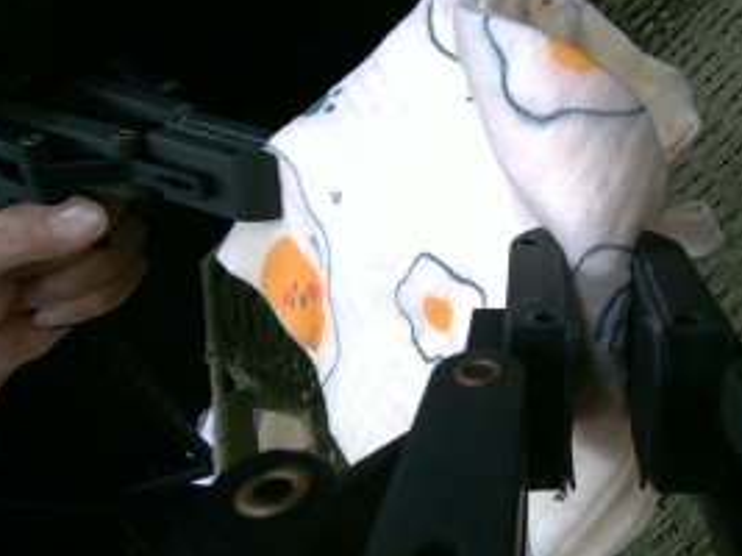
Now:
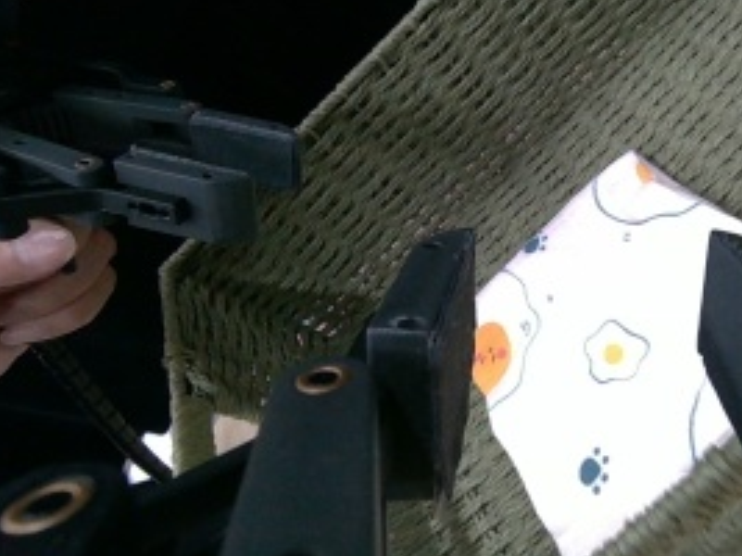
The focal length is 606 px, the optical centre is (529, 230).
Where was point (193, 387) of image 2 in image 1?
[234, 383]
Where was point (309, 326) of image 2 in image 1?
hidden
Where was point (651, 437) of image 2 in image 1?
hidden
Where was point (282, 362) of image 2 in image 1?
hidden
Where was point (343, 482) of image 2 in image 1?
on the gripper
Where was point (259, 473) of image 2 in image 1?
on the gripper
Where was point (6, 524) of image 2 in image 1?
on the gripper
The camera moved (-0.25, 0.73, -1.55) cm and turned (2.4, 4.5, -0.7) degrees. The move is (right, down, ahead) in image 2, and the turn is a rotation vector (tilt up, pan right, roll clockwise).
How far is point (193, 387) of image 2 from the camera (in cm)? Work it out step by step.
Match in image 1: (234, 383)
Lens distortion: small
With the camera's turn undone = (234, 383) rotated by (-2.4, -4.5, 0.7) degrees = (167, 413)
Shift in x = 167 - 193 = -26 px
Pixels from centre = 167 - 529 = -362 px
Depth = (focal length × move right - pixels from centre × move ahead) / shift = (606 × (-0.25) - (-362) × (-1.55)) / (-26) = (-151.5 - 561.1) / (-26) = -712.6 / (-26) = 27.4 cm
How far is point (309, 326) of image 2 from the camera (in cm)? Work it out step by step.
Match in image 1: hidden, so can't triangulate
Estimated depth ≈ 38.0 cm
